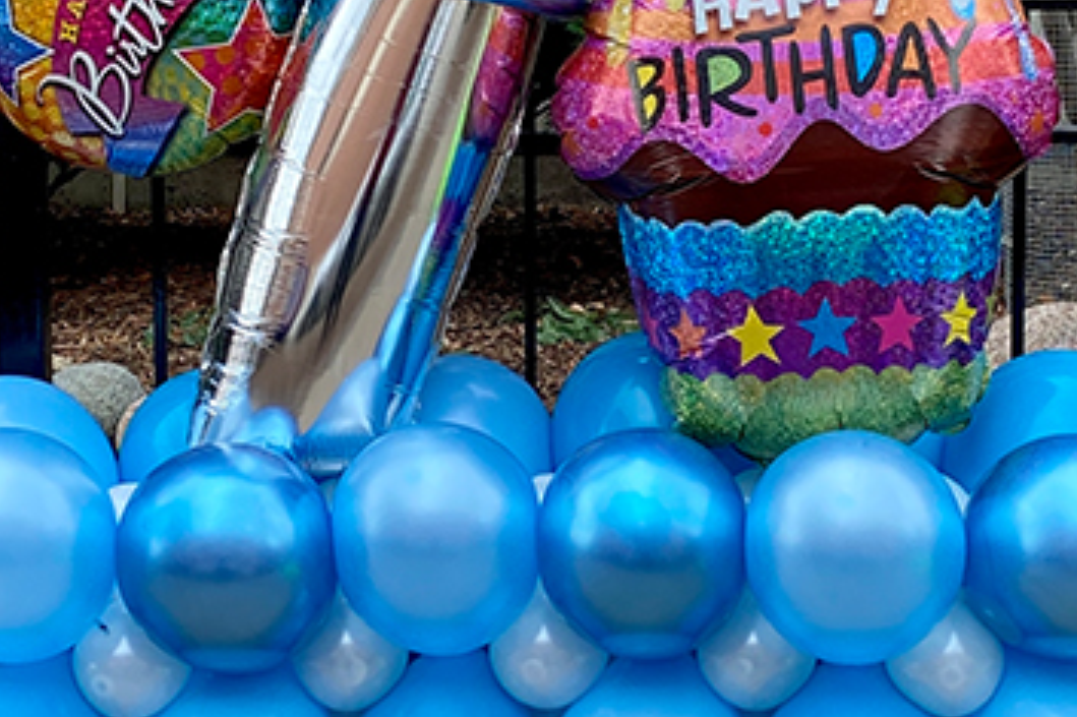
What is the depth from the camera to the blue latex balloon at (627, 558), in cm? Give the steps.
Opposite edges: (640, 429), (640, 658)
Real size parallel to the image plane ≈ 26.1 cm
Size in the image = 658 - 429 = 229 px
Focal length ≈ 2390 px
Distance = focal length × real size / size in the image = 2390 × 26.1 / 229 = 272.4 cm
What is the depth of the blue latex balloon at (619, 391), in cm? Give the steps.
Opposite edges: (551, 417), (663, 380)
Real size parallel to the image plane ≈ 15.6 cm
Size in the image = √((663 - 551)² + (417 - 380)²) = 118 px
Distance = focal length × real size / size in the image = 2390 × 15.6 / 118 = 316.0 cm
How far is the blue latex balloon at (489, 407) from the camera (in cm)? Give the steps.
Opposite edges: (415, 398), (551, 460)
Real size parallel to the image plane ≈ 19.9 cm
Size in the image = √((551 - 415)² + (460 - 398)²) = 149 px
Distance = focal length × real size / size in the image = 2390 × 19.9 / 149 = 319.2 cm
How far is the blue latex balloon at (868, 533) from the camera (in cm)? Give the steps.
Opposite edges: (854, 429), (854, 664)
Real size parallel to the image plane ≈ 26.3 cm
Size in the image = 664 - 429 = 235 px
Distance = focal length × real size / size in the image = 2390 × 26.3 / 235 = 267.5 cm
